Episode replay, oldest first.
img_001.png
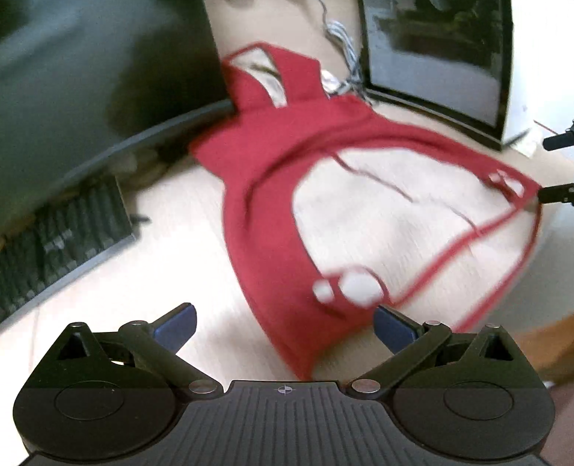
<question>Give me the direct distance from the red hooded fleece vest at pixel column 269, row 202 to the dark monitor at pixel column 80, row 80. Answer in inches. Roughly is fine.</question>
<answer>11 in</answer>
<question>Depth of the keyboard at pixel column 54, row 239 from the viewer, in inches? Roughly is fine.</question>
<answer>10 in</answer>
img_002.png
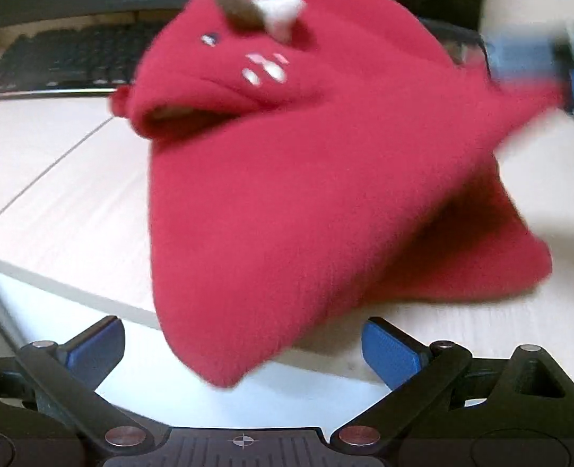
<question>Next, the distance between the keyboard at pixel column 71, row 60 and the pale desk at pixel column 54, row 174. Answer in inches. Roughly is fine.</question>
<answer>8 in</answer>
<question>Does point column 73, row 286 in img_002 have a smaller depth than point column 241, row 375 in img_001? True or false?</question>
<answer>false</answer>
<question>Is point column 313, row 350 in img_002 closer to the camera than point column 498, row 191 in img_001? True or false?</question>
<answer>true</answer>
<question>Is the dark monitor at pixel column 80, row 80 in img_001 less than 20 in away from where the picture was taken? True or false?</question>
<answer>true</answer>
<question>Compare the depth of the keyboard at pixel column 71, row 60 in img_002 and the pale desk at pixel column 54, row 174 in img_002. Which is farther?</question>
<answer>the keyboard</answer>
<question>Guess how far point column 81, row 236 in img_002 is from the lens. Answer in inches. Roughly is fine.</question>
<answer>8 in</answer>
